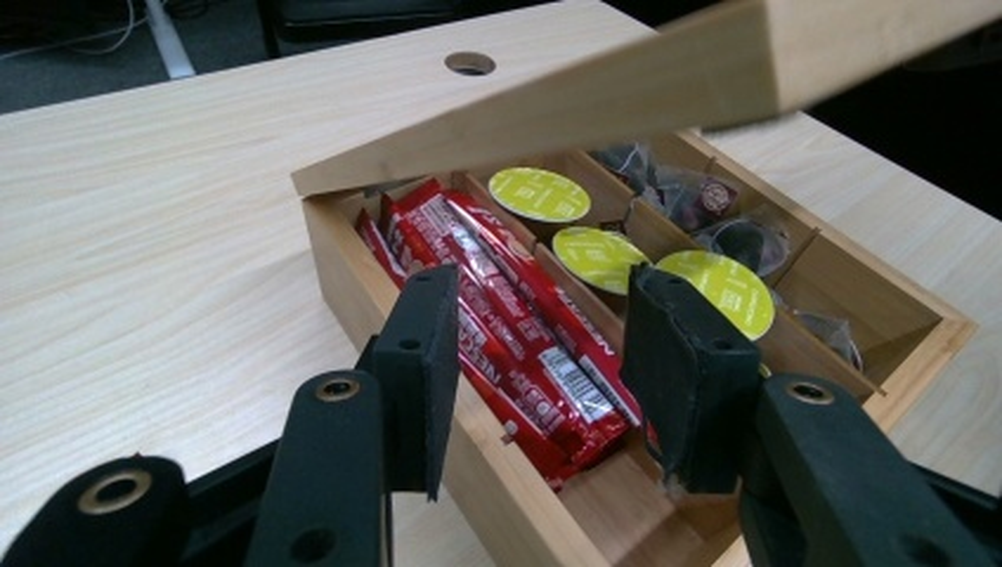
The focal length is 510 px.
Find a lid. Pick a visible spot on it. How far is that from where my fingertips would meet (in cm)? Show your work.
Where the fingertips would meet: at (547, 312), depth ≈ 11.2 cm
Lid: at (729, 284), depth ≈ 22.5 cm
Ahead = object depth - fingertip depth = 22.5 - 11.2 = 11.3 cm
Right of the fingertips ≈ 9.1 cm
Down from the fingertips ≈ -0.6 cm
Total distance = √(ahead² + right² + down²) = √(11.3² + 9.1² + (-0.6)²) = 14.5 cm
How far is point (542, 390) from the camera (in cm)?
19.9
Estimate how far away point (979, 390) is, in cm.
30.7
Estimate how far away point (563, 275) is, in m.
0.229
